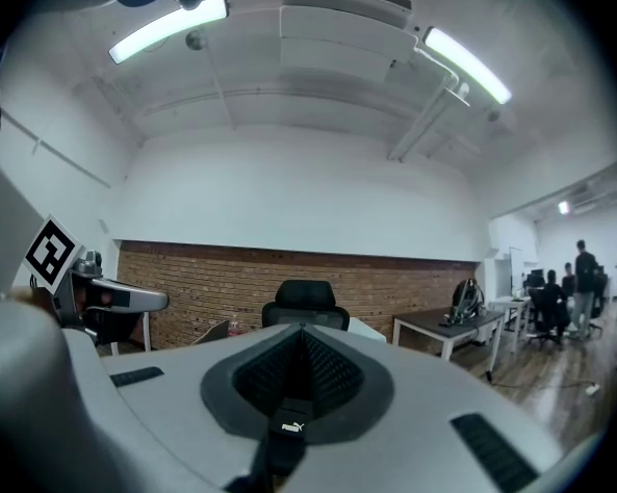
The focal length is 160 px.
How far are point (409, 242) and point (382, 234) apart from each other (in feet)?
1.213

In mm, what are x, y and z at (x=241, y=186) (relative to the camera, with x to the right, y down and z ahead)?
(-702, -640, 1530)

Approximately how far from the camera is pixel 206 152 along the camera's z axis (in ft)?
5.119

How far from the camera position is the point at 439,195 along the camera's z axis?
1825mm

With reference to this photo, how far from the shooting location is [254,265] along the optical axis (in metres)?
1.541

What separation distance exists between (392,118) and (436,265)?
6.462 feet

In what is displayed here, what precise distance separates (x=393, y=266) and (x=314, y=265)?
0.933 meters

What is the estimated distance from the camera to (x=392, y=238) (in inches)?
63.83

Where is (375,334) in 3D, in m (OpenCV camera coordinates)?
(0.502, 0.653, 1.034)

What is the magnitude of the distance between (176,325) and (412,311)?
9.088 feet

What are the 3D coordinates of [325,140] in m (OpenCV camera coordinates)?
(0.216, -1.316, 1.750)

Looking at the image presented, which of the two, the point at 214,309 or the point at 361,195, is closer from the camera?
the point at 214,309

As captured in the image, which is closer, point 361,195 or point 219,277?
point 219,277

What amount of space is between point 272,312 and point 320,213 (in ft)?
3.490

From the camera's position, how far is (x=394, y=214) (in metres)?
1.675

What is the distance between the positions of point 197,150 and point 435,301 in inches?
143.47

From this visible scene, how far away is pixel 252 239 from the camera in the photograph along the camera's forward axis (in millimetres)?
1461

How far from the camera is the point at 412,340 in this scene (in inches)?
61.47

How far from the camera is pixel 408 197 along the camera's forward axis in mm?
1745

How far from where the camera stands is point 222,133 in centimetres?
162.7
